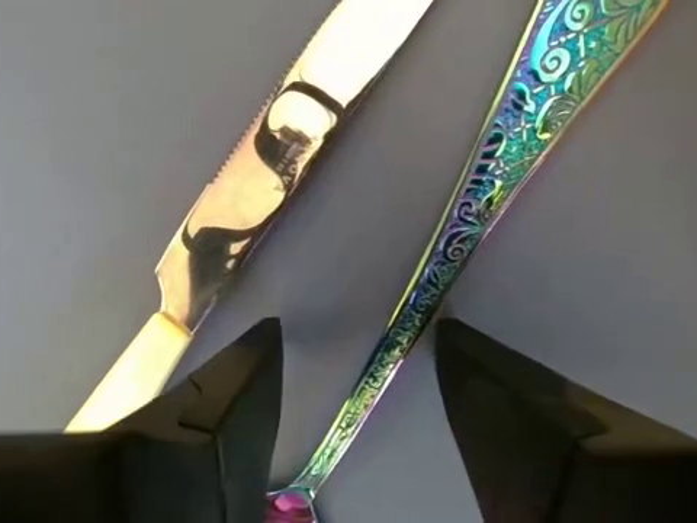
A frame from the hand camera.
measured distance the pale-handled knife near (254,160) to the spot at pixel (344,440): 7.1 cm.
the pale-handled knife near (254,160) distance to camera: 9.8 cm.
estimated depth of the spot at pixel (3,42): 9.9 cm.
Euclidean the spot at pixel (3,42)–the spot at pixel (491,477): 13.2 cm.
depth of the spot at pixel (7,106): 10.4 cm.
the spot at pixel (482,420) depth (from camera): 8.2 cm.
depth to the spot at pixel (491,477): 8.0 cm.
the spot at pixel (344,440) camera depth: 11.8 cm.
